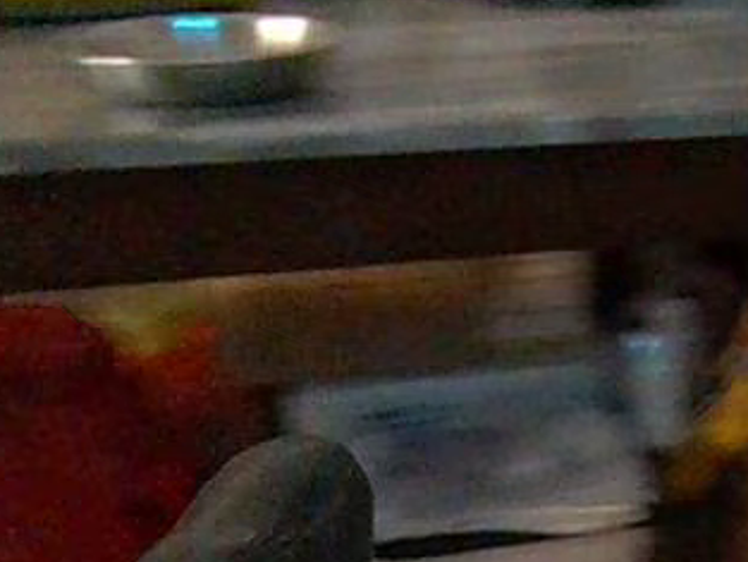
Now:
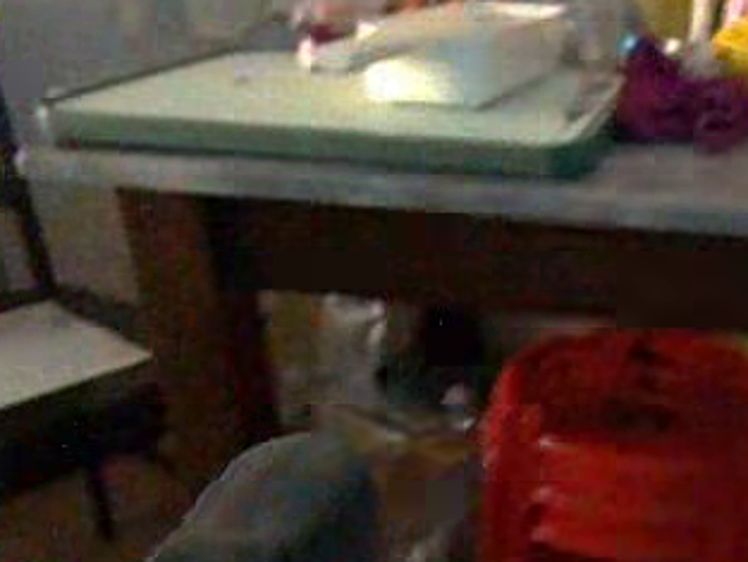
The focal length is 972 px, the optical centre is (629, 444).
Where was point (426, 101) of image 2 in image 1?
out of view
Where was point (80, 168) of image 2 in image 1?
out of view
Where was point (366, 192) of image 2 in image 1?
out of view
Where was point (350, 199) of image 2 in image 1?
out of view
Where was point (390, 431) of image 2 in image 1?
out of view
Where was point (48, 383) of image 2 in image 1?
out of view
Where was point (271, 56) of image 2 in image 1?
out of view
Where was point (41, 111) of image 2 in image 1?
out of view
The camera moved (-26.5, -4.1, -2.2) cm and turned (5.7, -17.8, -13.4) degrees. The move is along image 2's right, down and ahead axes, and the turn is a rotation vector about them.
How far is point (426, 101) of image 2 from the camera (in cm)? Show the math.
In image 1: out of view, so can't triangulate
Estimated depth ≈ 71.1 cm
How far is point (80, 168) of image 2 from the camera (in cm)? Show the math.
In image 1: out of view, so can't triangulate
Estimated depth ≈ 66.5 cm
